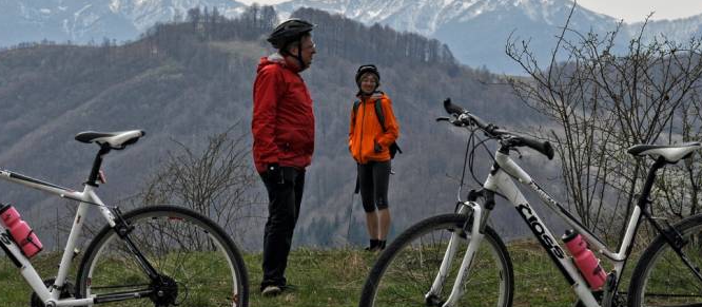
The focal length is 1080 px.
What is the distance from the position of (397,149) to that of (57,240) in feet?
13.1

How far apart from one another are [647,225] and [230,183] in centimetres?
1054

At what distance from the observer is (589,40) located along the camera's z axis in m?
12.2

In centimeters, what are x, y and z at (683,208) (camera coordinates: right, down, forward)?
(381, 63, 1254)

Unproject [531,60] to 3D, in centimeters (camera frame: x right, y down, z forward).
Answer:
(206, -106, 1240)

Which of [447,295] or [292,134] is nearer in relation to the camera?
[447,295]

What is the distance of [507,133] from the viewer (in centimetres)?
518

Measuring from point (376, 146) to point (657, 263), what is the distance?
20.2 feet

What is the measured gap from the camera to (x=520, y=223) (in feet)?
19.3

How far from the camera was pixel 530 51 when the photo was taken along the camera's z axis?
41.6 feet

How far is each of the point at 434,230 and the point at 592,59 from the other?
24.9 ft

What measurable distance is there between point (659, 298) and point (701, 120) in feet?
24.2

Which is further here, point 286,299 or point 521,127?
point 521,127

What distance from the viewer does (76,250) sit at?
5959 millimetres

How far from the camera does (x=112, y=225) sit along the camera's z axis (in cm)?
549

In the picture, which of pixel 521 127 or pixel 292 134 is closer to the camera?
pixel 292 134

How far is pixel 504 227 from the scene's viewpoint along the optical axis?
31.2ft

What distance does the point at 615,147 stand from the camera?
12.3 metres

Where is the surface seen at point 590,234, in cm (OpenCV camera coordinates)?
(115, 39, 524)

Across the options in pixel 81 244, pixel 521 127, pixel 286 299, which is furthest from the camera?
pixel 521 127

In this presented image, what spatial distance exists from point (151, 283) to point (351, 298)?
3.11m

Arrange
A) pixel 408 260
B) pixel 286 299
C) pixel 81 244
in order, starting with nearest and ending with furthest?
pixel 408 260 < pixel 81 244 < pixel 286 299

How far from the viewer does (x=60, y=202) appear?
7.85m
